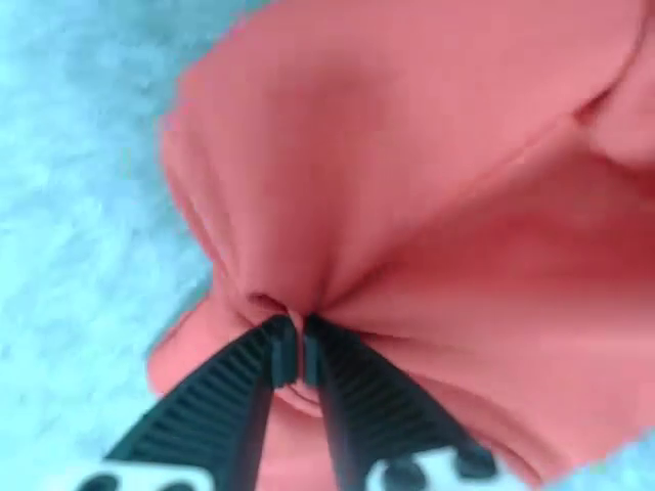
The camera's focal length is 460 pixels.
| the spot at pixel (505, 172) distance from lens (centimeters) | 12 |
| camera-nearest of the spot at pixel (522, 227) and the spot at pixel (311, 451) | spot at pixel (522, 227) |
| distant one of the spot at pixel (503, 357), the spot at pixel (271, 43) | spot at pixel (503, 357) |
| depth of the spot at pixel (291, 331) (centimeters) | 12 |
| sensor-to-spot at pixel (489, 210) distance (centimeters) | 12 |
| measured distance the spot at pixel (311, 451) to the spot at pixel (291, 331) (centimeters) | 5 |
